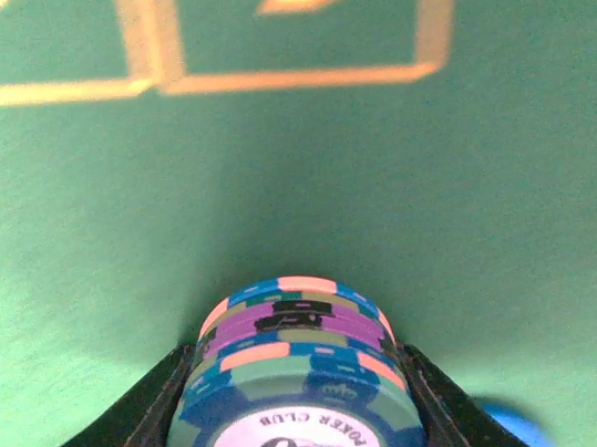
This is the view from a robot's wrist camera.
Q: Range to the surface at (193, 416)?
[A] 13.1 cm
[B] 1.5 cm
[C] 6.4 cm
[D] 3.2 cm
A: C
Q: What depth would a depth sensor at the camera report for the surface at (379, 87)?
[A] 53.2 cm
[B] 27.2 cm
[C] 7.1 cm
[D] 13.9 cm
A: C
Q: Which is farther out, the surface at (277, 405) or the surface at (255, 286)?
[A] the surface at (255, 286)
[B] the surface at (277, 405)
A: A
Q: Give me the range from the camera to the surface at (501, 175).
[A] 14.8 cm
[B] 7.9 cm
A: B
